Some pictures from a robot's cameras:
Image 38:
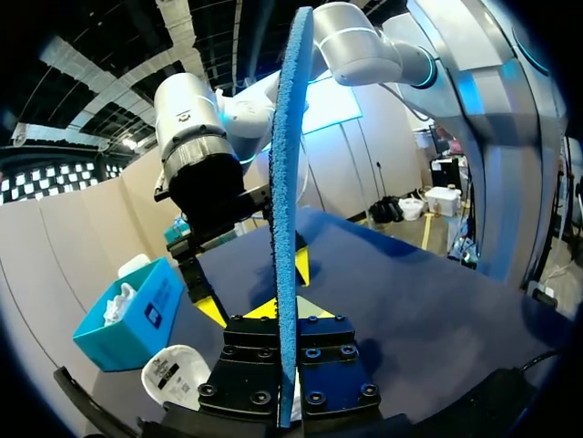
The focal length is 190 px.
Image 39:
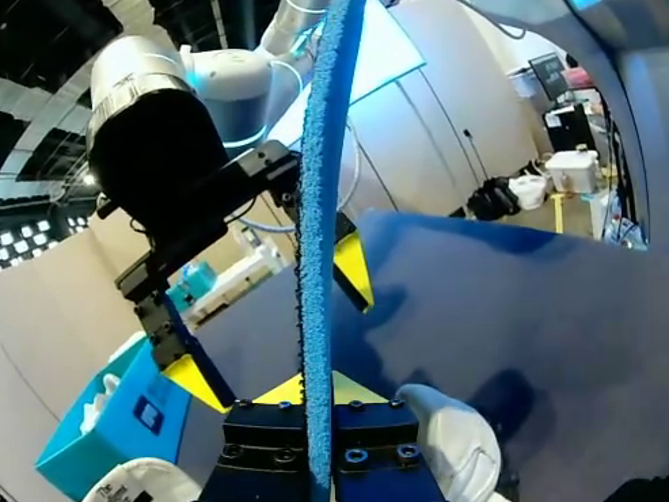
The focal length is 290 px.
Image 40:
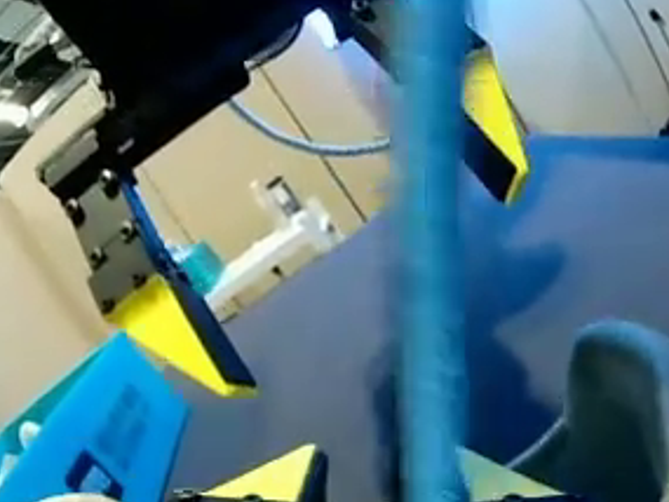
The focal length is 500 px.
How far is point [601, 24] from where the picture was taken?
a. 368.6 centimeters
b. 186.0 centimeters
b.
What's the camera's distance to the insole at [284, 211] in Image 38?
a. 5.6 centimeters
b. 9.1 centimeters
a.
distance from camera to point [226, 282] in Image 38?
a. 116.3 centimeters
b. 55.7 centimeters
b.
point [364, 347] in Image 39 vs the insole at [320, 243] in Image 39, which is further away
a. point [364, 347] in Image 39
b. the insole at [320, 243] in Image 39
a.
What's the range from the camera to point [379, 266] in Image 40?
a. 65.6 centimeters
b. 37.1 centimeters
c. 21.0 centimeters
a.
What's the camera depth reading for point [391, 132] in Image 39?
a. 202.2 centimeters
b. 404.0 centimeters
a.
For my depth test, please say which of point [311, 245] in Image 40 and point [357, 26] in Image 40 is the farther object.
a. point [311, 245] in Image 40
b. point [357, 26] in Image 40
a.
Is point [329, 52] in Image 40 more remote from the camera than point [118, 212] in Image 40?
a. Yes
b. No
a.
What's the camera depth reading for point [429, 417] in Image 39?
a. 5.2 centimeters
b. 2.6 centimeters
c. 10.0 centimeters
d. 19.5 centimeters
c.
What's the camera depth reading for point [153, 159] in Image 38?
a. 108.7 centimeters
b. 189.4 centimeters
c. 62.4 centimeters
b.
